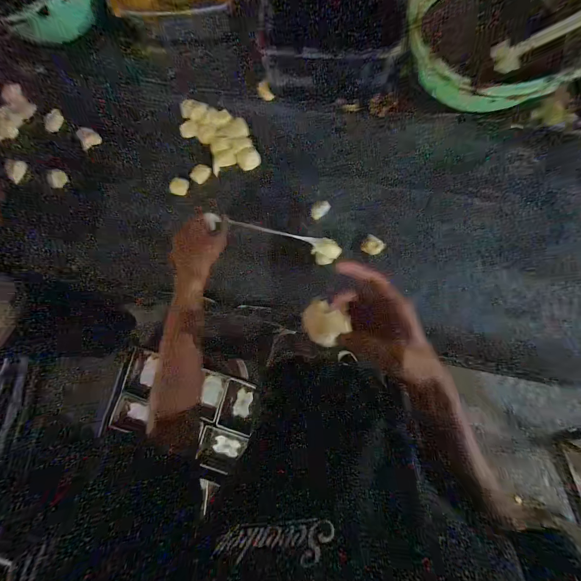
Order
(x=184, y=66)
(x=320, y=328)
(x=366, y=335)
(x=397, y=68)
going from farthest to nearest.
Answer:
1. (x=184, y=66)
2. (x=397, y=68)
3. (x=366, y=335)
4. (x=320, y=328)

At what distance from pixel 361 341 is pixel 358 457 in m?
0.13

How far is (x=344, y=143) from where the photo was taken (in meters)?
0.63

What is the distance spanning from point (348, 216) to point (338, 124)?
0.752 feet

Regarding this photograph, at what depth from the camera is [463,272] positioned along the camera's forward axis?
0.48 meters

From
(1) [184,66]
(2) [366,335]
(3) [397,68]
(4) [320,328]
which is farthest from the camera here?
(1) [184,66]

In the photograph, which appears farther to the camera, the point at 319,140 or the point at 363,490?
the point at 319,140

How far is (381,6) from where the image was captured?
536mm

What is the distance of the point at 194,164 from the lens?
64.8cm

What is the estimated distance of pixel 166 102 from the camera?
2.111 ft

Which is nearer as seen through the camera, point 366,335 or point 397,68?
point 366,335

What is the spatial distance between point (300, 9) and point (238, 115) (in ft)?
0.79

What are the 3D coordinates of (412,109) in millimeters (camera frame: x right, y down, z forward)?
(260, -388, 584)

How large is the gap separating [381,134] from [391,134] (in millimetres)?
21

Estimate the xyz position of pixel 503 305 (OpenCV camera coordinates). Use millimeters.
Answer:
(338, 23, 433)

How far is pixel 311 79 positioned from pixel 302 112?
69 mm

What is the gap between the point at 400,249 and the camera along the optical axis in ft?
1.83

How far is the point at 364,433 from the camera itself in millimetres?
323

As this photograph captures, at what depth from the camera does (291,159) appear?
638 mm

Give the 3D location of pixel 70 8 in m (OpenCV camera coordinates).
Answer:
(-0.481, -0.616, 0.597)

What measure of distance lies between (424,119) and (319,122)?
8.95 inches

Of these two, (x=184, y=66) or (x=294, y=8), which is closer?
(x=294, y=8)

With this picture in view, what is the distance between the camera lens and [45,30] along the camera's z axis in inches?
22.86
